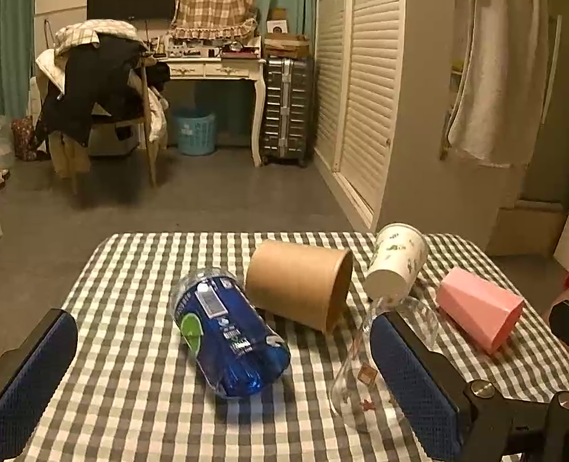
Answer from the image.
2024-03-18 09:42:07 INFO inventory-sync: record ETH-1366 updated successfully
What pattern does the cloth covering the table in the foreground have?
It has a checked gingham pattern.
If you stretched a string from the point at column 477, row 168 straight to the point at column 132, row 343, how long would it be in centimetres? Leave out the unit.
136.1
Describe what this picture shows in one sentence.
Several cups and a blue labelled container lie on a cloth-covered table between two gripper fingers, with a chair heaped with clothes, a desk and a suitcase in the room behind.
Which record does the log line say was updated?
ETH-1366
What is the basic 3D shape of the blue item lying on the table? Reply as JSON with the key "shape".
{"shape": "cylinder"}
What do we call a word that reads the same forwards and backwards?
A palindrome
